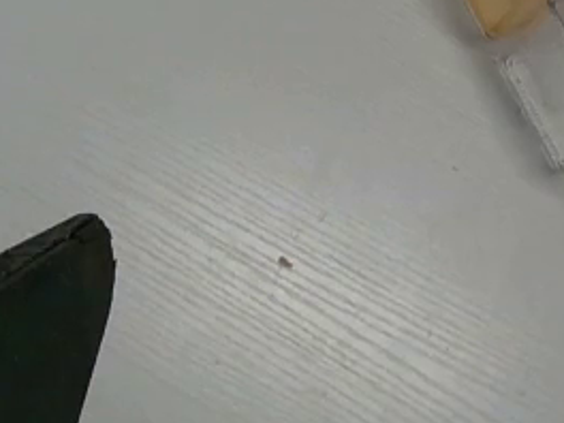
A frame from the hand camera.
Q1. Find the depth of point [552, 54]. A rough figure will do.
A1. 45 cm

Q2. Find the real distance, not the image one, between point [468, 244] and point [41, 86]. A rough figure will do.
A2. 22 cm

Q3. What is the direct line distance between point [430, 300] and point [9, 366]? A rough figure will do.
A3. 31 cm

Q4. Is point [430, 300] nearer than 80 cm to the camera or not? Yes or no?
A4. Yes

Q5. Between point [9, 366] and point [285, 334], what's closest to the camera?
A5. Point [9, 366]

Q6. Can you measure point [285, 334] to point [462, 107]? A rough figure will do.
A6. 15 cm

